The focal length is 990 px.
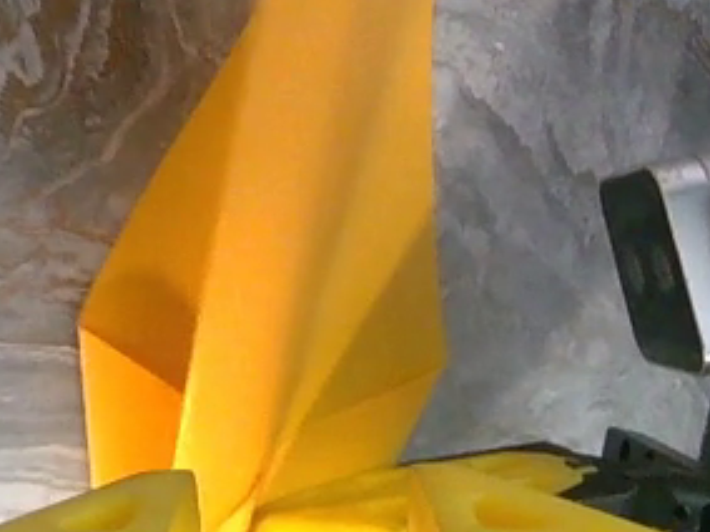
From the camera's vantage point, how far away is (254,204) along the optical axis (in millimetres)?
171

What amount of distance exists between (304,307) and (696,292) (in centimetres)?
7.1

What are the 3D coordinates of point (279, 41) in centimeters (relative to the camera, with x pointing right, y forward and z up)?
(-1.3, 17.0, 3.9)

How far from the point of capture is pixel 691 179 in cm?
18.6

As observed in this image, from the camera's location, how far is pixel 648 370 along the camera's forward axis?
330mm

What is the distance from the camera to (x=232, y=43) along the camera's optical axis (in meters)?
0.171

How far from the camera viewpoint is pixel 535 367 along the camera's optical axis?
274mm

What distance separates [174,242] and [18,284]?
0.027 metres

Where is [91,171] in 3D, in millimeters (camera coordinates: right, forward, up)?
(-42, 155, 15)

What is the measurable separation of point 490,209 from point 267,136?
0.088 meters

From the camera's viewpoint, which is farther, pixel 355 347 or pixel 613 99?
pixel 613 99

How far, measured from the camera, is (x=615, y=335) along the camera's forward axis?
1.011 ft

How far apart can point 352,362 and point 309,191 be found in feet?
0.139

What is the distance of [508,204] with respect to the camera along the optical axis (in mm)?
249

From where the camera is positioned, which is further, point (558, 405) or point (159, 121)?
point (558, 405)

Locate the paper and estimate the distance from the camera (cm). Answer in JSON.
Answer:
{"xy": [297, 199], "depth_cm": 17.9}

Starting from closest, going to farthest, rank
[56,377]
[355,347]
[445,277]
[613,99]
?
1. [56,377]
2. [355,347]
3. [445,277]
4. [613,99]

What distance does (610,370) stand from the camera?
0.309m
